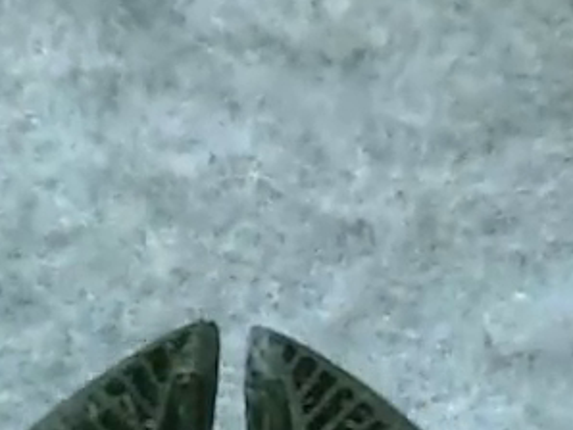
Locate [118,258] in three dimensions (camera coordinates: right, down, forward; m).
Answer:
(-0.027, 0.007, 0.141)

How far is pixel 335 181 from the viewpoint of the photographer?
142 mm

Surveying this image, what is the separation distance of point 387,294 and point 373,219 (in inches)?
0.48

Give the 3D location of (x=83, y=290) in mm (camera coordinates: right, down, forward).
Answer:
(-33, 12, 141)

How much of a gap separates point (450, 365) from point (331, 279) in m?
0.023

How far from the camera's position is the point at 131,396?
0.359 feet

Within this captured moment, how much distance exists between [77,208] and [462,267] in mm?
63

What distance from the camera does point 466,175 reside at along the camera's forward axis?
14.1cm

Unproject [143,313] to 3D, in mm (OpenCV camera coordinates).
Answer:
(-23, 16, 140)

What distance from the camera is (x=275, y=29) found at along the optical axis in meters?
0.145

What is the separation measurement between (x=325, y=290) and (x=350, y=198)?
0.016 m

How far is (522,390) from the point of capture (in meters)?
0.137

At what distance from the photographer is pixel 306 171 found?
14.2 centimetres

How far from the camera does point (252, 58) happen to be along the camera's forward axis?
14.4cm

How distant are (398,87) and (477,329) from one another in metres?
0.041

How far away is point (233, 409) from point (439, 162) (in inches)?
2.05

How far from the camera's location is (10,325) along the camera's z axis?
14.1 cm

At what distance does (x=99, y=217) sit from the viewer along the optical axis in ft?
0.466
